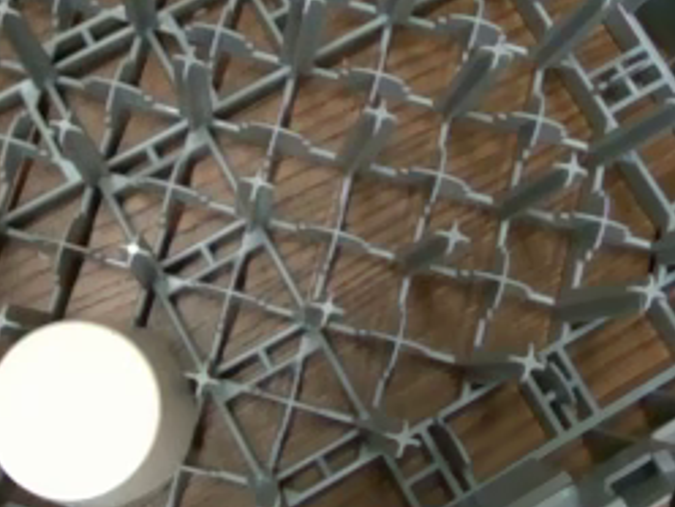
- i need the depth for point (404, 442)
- Approximately 38.5 centimetres.
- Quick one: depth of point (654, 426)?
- Somewhere near 39.6 centimetres.
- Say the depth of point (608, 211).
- It's roughly 41.4 centimetres from the lens.
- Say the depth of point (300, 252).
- Close to 40.4 centimetres.
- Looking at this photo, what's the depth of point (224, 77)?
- Somewhere near 41.1 centimetres.
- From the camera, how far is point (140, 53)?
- Estimated at 40.3 centimetres.
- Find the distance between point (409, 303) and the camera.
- Close to 40.8 centimetres.
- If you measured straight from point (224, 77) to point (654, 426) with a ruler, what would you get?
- roughly 24.5 centimetres
